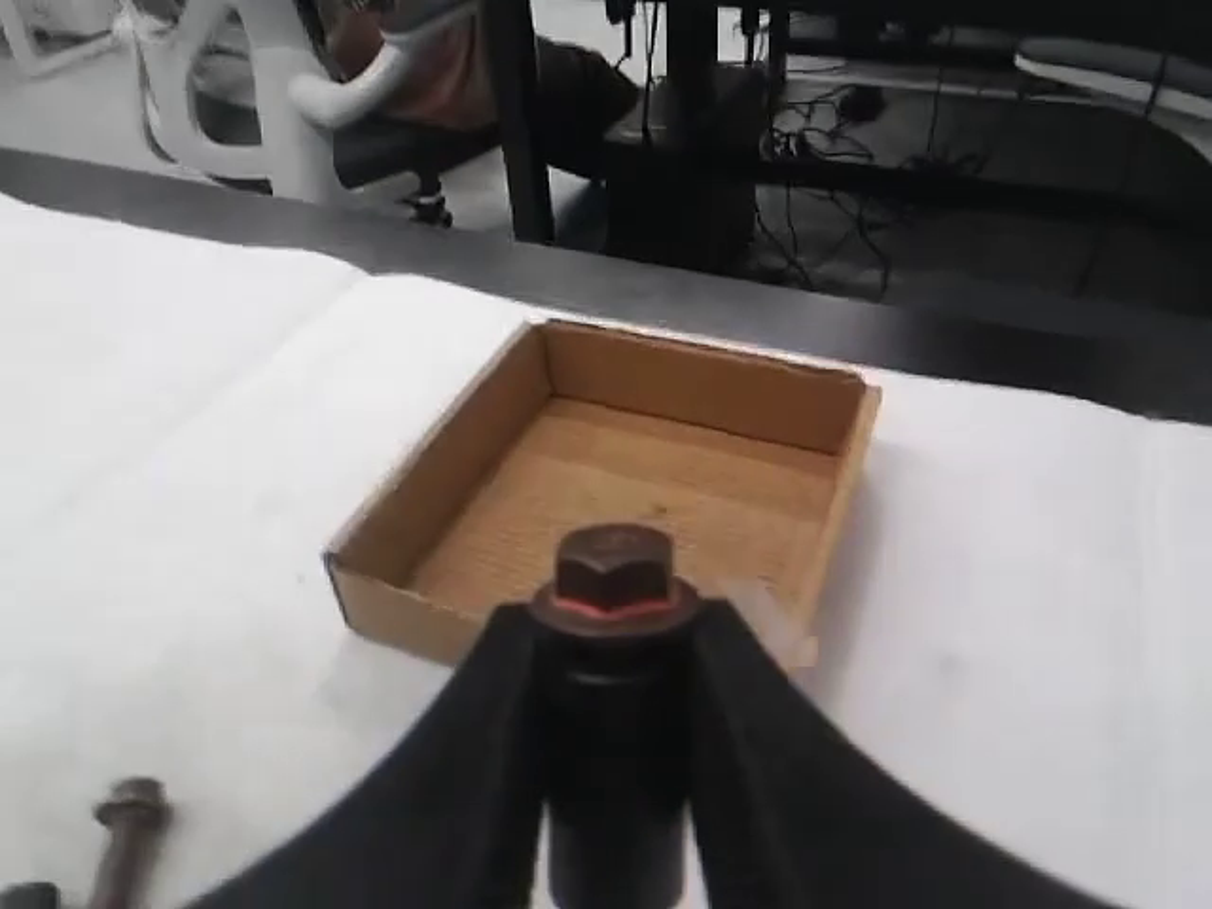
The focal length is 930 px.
1. Could you figure out which of the rusty bolt located at 612,567 and the cardboard box is farther away?
A) the rusty bolt
B) the cardboard box
B
2. Looking at the picture, what's the actual width of the rusty bolt located at 612,567? No need to be exact.
13 millimetres
3. How far off is the cardboard box located at 730,449 from the rusty bolt located at 612,567?
A) 139 millimetres
B) 298 millimetres
C) 1361 millimetres
D) 637 millimetres
B
